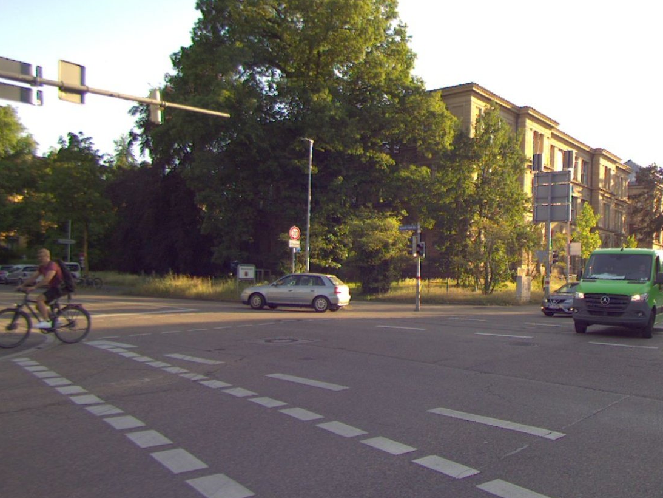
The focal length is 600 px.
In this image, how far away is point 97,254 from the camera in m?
70.6

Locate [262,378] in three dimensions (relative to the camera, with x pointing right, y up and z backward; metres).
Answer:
(-0.88, -1.65, -8.05)

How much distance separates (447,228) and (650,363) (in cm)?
3083

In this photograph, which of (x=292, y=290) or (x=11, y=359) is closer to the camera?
(x=11, y=359)

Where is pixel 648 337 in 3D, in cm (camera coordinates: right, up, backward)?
(744, -197, -1309)

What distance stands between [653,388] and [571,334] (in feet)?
20.4

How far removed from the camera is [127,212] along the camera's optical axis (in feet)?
191

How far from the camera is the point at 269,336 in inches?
510

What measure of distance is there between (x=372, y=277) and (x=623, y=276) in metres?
18.9

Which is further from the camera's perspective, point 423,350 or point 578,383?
point 423,350

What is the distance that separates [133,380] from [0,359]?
10.9ft

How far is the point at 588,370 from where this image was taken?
8.71m

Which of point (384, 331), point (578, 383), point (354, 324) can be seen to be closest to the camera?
point (578, 383)

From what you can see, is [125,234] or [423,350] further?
[125,234]

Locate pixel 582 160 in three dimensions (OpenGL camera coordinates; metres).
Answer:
(29.52, 10.09, -67.55)

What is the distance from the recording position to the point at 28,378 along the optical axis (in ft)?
26.9

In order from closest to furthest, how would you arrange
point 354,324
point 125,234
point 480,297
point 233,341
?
point 233,341
point 354,324
point 480,297
point 125,234

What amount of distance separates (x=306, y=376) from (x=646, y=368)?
535 centimetres

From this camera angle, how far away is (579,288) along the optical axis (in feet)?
48.1

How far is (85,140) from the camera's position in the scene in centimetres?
4422

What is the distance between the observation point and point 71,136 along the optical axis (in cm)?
4329

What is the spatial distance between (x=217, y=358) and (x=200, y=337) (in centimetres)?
305

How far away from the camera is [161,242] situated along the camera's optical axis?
175 feet
